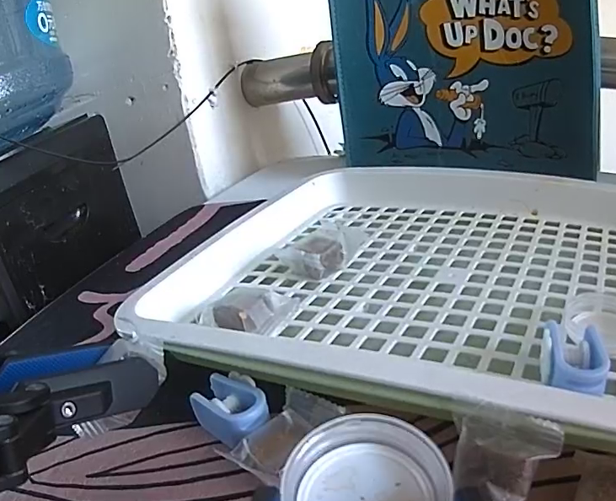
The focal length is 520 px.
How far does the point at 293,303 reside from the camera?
0.280 m

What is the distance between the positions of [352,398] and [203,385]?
0.096 metres

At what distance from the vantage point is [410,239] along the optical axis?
354 mm

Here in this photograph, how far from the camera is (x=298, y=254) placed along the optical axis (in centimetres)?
31.2

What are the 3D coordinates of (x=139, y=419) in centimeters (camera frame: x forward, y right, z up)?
(24.2, -8.7, -8.1)

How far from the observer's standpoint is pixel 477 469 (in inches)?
5.86

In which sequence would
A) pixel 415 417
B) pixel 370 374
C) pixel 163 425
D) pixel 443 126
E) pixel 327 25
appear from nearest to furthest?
pixel 370 374
pixel 415 417
pixel 163 425
pixel 443 126
pixel 327 25

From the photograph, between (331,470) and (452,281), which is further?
(452,281)

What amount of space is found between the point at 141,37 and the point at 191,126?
128 millimetres

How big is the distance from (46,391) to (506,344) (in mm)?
191

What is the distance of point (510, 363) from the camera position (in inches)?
8.24

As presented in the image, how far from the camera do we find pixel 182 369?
0.277 m

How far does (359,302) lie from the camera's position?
0.282m

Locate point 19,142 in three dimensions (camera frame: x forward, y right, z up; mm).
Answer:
(489, -308, 130)

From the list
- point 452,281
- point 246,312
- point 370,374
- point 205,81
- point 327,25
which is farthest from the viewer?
point 327,25

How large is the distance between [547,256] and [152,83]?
0.478 meters

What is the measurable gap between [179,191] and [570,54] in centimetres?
45.3

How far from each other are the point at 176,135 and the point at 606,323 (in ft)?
1.660

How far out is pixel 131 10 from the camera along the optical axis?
540mm

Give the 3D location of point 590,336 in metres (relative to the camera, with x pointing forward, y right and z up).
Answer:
(0.187, 0.115, -0.031)

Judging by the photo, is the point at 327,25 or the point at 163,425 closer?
the point at 163,425

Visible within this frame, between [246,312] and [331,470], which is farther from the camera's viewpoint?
[246,312]

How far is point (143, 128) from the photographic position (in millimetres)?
606
